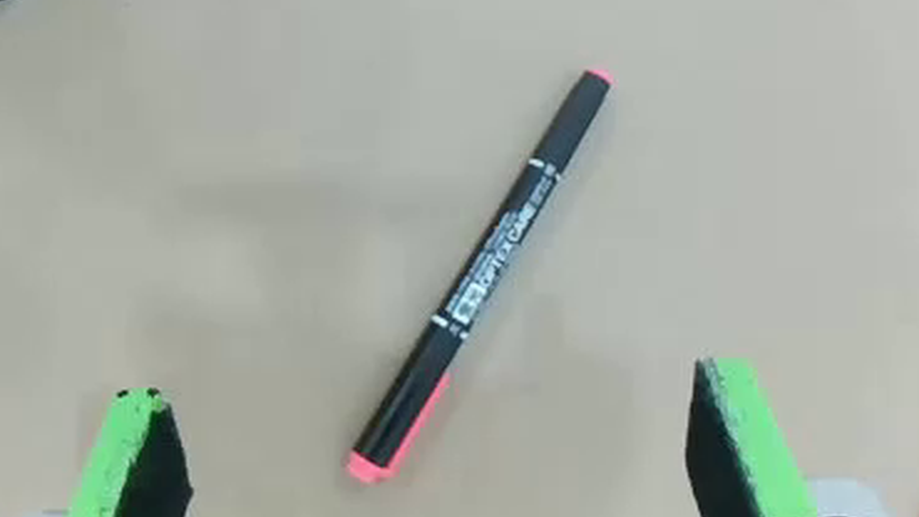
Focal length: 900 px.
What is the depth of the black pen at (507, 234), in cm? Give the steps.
Real span ≈ 13.3 cm
Endpoints: (361, 481), (603, 73)
Span in pixels = √((603 - 361)² + (481 - 73)²) = 474 px
Depth = focal length × real span / span in pixels = 900 × 13.3 / 474 = 25.3 cm
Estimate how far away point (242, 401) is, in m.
0.24
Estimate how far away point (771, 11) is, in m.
0.27
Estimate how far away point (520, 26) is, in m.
0.26
